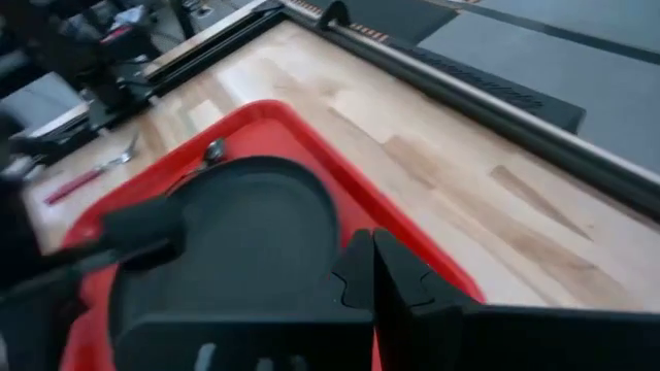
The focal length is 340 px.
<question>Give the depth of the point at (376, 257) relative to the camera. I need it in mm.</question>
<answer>The depth is 85 millimeters.</answer>
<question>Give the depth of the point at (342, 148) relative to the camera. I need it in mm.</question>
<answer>The depth is 427 millimeters.</answer>
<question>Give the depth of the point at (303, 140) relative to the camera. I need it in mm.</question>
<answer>The depth is 442 millimeters.</answer>
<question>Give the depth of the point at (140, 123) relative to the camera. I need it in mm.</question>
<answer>The depth is 612 millimeters.</answer>
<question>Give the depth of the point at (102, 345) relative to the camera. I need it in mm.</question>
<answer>The depth is 348 millimeters.</answer>
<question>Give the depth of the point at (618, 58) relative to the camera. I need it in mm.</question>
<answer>The depth is 1552 millimeters.</answer>
